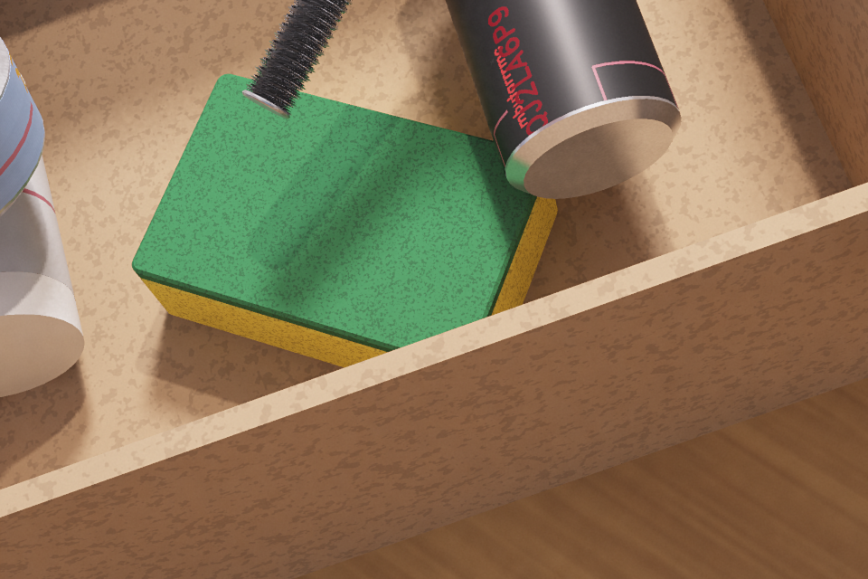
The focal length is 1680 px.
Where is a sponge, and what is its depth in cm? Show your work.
Location: (337, 228)
Opposite edges: (170, 178), (528, 287)
Apparent size = √((528 - 170)² + (287 - 178)²) = 374 px
Physical size ≈ 11.8 cm
Distance from the camera = focal length · physical size / apparent size = 1680 · 11.8 / 374 = 53.0 cm
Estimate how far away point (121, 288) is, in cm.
55.9
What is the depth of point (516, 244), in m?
0.503
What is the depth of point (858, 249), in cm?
41.7
